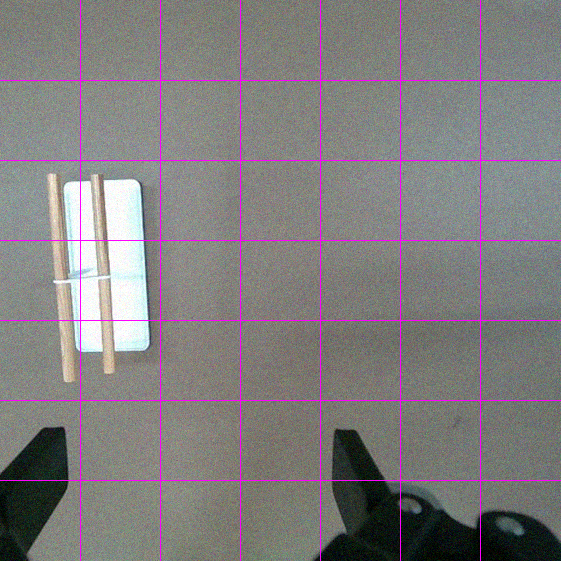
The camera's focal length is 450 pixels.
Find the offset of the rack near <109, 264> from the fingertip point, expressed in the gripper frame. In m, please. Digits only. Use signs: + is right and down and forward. (-0.142, -0.052, 0.422)
